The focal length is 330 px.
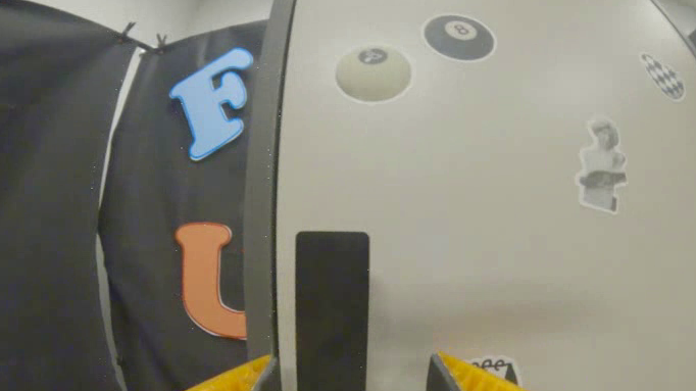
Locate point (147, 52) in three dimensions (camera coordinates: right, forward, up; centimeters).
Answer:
(-79.6, 101.8, 69.5)

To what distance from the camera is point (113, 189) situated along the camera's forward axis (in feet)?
2.909

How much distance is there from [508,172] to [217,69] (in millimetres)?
1041

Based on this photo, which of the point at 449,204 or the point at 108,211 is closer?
the point at 449,204

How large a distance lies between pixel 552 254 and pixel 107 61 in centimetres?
133.3

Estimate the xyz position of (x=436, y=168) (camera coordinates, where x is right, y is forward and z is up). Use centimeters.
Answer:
(5.4, 19.8, 2.0)

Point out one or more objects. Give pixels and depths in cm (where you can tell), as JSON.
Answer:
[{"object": "pale ball", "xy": [373, 71]}, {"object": "black eight-ball", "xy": [459, 36]}, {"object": "dark vertical handle", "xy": [332, 354]}, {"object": "shoe cabinet door", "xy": [498, 267], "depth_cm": 17.8}]

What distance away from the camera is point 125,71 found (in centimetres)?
91.5

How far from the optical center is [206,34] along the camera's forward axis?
3.319 ft

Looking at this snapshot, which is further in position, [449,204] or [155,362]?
[155,362]

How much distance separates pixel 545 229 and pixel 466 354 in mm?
102

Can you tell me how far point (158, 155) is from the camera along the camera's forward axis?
921 millimetres

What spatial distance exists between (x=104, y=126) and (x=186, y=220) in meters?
0.510

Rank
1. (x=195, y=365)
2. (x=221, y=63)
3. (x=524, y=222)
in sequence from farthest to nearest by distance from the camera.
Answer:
(x=221, y=63), (x=195, y=365), (x=524, y=222)

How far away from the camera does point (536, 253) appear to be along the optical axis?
17.6 centimetres

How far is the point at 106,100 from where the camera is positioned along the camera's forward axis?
2.811 feet

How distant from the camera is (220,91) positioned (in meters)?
0.941

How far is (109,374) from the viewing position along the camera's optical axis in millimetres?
702
